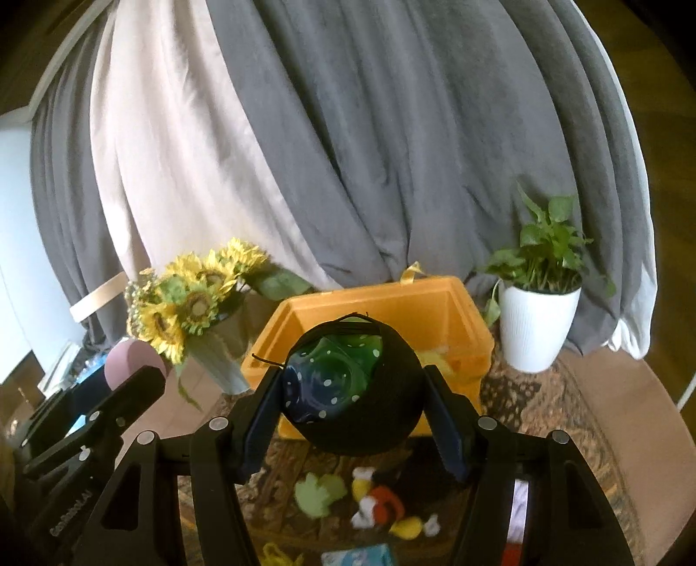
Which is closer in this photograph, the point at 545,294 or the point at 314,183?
the point at 545,294

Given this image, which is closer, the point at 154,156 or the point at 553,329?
the point at 553,329

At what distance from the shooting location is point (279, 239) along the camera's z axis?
0.507 metres

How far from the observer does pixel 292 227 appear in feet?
1.801

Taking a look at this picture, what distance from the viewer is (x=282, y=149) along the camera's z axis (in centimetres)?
39.9

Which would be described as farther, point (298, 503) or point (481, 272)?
point (481, 272)

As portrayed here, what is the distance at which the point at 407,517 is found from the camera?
20.2 cm

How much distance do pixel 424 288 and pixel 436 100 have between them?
0.299m

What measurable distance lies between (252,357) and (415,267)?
0.271m

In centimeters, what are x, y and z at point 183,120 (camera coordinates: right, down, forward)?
(-33.5, -35.4, 36.5)

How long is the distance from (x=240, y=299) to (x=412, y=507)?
40.6 cm

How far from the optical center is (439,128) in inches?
12.72

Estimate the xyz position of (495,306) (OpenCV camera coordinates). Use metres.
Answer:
(0.206, 0.010, 0.347)

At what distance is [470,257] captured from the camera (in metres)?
0.456

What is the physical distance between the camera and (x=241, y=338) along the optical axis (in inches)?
17.08

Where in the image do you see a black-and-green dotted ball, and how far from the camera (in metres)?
(353,388), 0.086 metres

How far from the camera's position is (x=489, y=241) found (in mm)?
489

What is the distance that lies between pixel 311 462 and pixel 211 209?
19.65 inches
